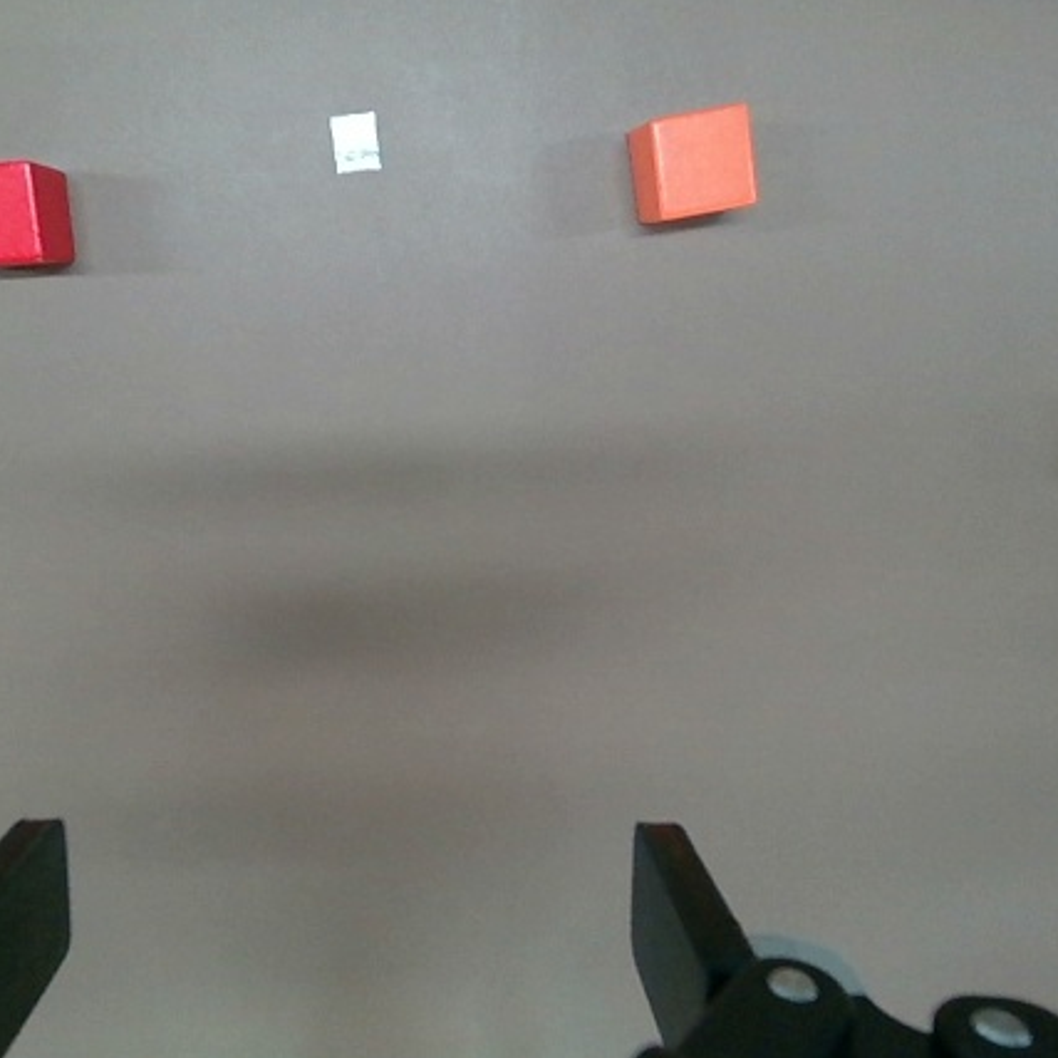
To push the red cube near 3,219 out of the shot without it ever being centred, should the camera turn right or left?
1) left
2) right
2
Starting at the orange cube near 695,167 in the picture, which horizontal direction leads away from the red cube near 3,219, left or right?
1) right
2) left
1
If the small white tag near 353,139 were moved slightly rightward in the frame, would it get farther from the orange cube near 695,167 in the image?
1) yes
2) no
2
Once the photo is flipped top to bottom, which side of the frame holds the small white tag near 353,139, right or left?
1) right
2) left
2
